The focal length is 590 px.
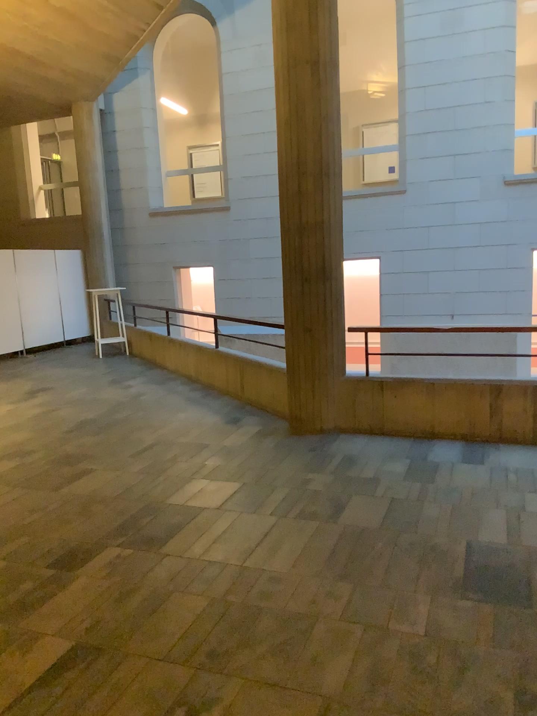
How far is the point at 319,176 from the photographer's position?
192 inches

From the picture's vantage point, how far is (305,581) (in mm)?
2812

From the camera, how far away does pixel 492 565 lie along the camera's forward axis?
2.88 meters

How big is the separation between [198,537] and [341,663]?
4.16ft

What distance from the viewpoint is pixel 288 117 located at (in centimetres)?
500

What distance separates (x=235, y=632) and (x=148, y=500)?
1.54m

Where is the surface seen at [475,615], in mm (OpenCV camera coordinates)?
(875, 1114, 2494)

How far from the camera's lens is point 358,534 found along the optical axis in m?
3.26

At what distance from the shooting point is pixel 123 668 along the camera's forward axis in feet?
7.46

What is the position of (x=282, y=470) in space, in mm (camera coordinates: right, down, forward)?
(111, 872, 4324)

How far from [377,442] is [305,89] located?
2.95m

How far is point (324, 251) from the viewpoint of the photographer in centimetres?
496

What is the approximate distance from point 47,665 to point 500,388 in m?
3.85

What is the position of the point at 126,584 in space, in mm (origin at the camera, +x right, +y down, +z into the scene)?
(-681, 1128, 2857)

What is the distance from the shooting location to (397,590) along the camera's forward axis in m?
2.70

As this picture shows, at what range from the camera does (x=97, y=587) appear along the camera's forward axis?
9.33 ft

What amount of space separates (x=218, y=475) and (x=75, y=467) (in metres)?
1.15

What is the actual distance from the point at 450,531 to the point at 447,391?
76.1 inches
